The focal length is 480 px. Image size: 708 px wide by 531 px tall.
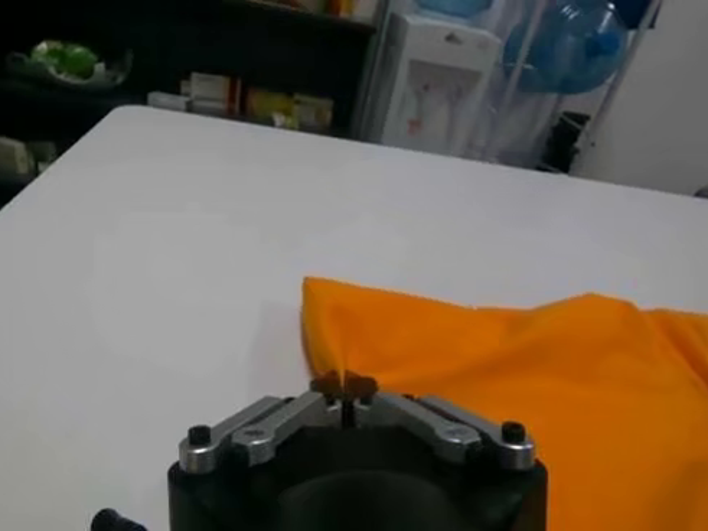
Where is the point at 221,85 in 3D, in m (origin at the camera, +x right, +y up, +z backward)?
(-0.472, 0.635, -1.657)

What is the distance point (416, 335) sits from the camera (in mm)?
265

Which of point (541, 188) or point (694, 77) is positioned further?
point (694, 77)

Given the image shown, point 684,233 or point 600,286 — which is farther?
point 684,233

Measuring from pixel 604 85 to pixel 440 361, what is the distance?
2046 millimetres

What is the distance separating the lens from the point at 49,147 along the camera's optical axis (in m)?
1.667

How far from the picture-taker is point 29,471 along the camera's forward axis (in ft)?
0.561

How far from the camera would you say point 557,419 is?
24.2 centimetres

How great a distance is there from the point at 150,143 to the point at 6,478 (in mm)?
363

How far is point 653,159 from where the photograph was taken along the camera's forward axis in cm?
213.1

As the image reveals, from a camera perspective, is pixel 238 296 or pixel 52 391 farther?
pixel 238 296

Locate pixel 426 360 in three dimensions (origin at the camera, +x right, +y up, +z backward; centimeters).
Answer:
(3.8, -5.0, -25.7)

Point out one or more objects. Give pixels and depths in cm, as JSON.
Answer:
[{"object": "orange T-shirt", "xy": [545, 390], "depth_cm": 25.5}]

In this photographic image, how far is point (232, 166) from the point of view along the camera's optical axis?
0.454 meters

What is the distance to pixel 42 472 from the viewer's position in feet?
0.565

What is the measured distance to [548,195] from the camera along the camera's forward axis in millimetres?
570

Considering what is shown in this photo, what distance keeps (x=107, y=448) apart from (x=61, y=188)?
24.8cm

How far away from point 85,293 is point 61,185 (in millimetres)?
146
